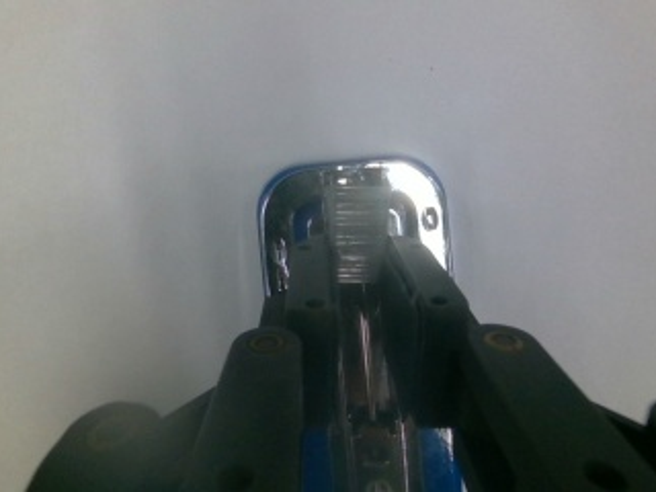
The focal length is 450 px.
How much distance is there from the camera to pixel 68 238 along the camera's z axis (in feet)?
0.480

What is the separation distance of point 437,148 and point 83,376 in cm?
13.9

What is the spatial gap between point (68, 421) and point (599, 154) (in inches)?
7.64

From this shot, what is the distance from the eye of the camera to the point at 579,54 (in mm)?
141

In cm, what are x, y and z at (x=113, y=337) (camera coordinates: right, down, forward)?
(-7.1, 3.0, 14.6)

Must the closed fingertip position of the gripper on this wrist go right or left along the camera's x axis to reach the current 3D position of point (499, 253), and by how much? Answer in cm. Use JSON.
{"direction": "right", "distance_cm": 4.8}

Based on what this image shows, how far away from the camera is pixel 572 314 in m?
0.142

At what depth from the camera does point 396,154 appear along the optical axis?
0.143 m

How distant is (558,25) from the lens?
0.462 ft

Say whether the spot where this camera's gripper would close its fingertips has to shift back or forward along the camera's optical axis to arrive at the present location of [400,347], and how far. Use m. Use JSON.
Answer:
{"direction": "back", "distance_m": 0.029}

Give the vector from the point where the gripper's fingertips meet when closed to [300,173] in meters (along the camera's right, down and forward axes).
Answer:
(-0.015, -0.029, 0.026)

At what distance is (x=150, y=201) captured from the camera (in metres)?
0.145

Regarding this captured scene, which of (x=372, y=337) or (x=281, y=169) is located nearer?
(x=372, y=337)

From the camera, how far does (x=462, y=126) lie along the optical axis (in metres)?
0.142

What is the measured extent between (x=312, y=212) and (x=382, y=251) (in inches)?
1.73

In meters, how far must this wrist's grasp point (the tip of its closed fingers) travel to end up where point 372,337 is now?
0.019

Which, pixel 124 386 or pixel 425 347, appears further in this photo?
pixel 124 386

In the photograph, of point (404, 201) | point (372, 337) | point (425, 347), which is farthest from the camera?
point (404, 201)

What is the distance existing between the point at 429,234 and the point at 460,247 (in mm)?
16

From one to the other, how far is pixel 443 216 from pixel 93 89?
0.399 ft

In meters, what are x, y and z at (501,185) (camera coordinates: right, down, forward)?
(0.055, -0.019, 0.142)

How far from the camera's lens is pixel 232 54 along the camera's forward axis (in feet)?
0.473

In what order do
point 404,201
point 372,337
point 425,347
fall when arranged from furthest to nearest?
point 404,201 → point 372,337 → point 425,347

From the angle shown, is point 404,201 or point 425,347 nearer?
point 425,347

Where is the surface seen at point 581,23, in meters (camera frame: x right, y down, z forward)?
(0.079, -0.070, 0.141)

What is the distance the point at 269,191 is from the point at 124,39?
71 mm

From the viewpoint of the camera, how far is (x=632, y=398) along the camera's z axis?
14.2 cm
